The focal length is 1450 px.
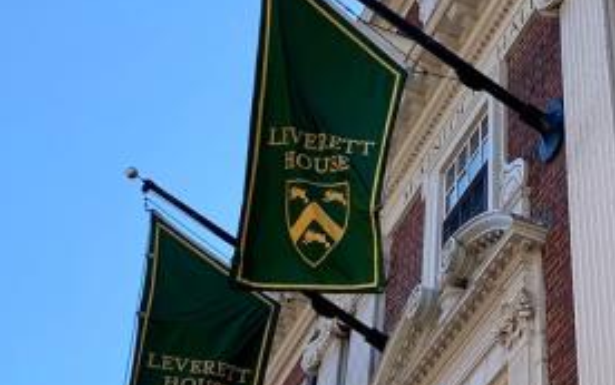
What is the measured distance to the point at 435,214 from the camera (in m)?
15.9

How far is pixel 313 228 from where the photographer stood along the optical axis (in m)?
12.2

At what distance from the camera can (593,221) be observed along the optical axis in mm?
10908

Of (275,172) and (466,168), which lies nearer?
(275,172)

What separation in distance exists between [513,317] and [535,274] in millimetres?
401

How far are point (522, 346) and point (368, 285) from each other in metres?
1.35

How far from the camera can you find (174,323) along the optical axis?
15384 millimetres

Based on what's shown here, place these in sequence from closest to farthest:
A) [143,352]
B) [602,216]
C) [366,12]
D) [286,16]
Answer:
[602,216], [286,16], [143,352], [366,12]

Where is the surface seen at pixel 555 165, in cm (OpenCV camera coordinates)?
(218, -24, 1258)

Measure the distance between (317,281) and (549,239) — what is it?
1976 mm

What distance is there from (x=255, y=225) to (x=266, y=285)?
21.7 inches

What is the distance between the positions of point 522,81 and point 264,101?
10.5ft

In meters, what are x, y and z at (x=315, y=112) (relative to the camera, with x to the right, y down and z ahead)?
(0.07, -0.70, 12.65)

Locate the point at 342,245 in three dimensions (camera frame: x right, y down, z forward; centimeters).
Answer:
(29, 45, 1209)

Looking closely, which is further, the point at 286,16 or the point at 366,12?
the point at 366,12

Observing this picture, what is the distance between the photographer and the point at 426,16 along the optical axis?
17174 mm

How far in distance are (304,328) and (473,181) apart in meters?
5.59

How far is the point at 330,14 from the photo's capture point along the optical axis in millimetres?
12753

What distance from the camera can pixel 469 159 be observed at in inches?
612

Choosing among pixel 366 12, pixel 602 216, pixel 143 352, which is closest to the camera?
pixel 602 216

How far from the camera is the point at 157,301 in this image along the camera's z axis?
1545 cm

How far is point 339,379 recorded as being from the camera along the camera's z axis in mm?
16946

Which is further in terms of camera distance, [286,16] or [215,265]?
[215,265]
